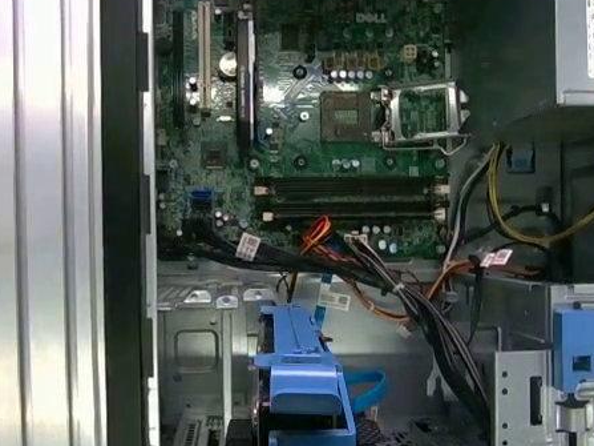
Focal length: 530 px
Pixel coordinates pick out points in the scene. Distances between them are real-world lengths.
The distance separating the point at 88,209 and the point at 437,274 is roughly 0.300 meters.
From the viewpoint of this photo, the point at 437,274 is 0.451 meters away.
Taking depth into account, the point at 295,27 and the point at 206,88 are 0.093 meters apart.
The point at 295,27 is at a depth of 0.443 meters.
